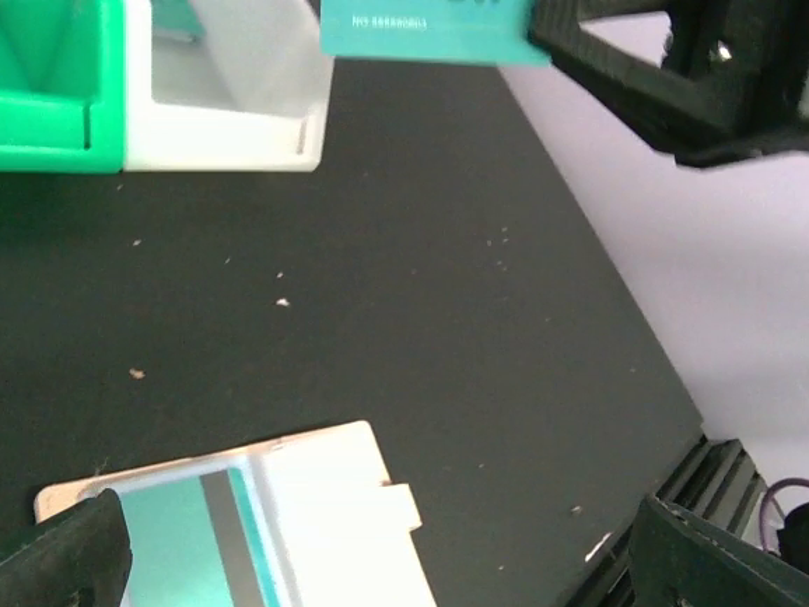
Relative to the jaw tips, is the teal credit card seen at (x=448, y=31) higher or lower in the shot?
Higher.
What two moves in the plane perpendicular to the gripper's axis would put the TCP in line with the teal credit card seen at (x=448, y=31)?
0.023 metres to the right, 0.087 metres up.
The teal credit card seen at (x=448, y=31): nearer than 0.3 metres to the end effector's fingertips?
Yep.
